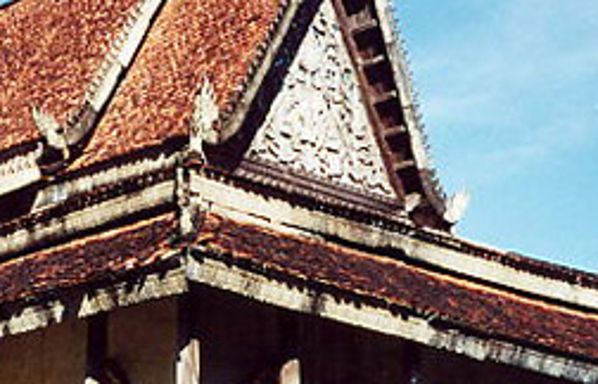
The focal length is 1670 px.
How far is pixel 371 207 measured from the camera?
1876 centimetres

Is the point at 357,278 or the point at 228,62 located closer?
the point at 357,278

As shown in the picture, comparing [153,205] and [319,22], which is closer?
[153,205]

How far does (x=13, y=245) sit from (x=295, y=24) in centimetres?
428

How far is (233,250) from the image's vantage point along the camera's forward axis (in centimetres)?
1282

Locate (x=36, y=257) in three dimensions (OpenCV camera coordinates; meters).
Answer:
(-2.46, 0.61, 15.55)

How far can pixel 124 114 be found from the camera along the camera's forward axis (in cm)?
1819

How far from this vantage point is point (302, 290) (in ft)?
42.4

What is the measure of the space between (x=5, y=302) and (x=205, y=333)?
1749 millimetres

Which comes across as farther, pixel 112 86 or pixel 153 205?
pixel 112 86

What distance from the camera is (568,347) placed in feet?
51.1

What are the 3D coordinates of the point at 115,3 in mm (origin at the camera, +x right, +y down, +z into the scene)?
(-2265, -2324, 20527)

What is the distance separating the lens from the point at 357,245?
16.6 metres

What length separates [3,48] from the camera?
71.6ft

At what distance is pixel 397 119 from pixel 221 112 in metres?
3.20

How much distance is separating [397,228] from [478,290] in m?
1.09

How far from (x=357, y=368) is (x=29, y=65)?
7271 millimetres

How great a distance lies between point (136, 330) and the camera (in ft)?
47.7

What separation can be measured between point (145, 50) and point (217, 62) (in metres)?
1.94

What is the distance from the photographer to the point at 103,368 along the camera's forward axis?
43.3 ft

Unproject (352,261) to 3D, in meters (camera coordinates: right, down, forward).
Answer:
(0.48, 0.63, 15.15)
